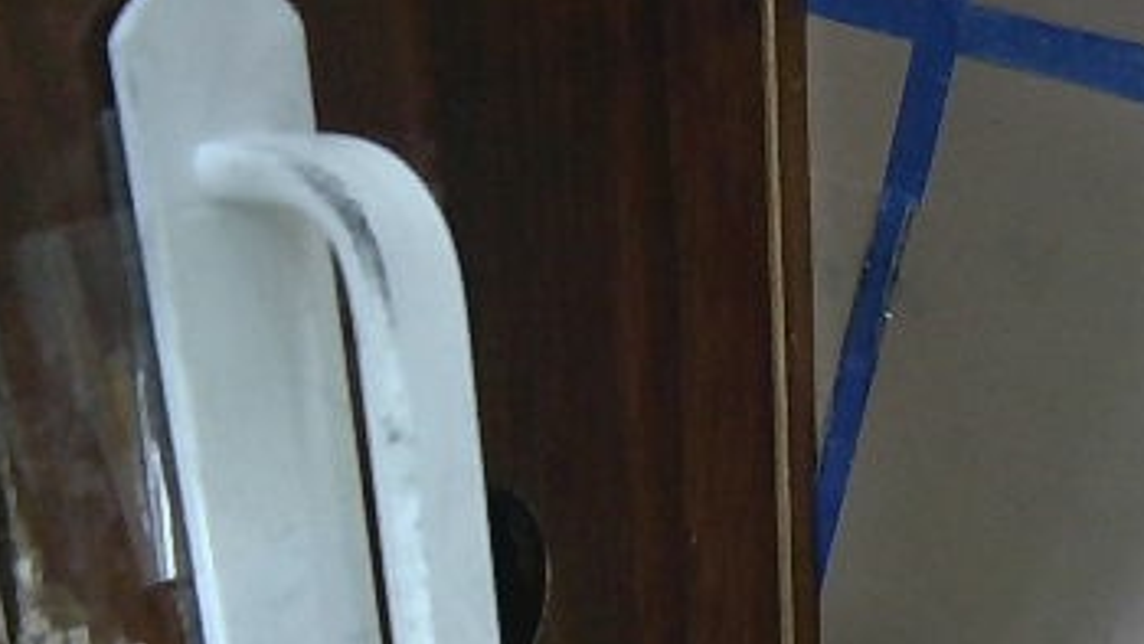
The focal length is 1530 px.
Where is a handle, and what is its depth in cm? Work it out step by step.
Position in the image: (250, 201)
Opposite edges: (199, 622), (490, 576)
Span in pixels = sqrt((490 - 199)^2 + (622 - 576)^2) = 295 px
True span: about 4.0 cm
Depth = focal length * true span / span in pixels = 1530 * 4.0 / 295 = 20.7 cm
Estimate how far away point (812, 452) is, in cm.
34.4
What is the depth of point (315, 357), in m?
0.208
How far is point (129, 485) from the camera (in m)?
0.193
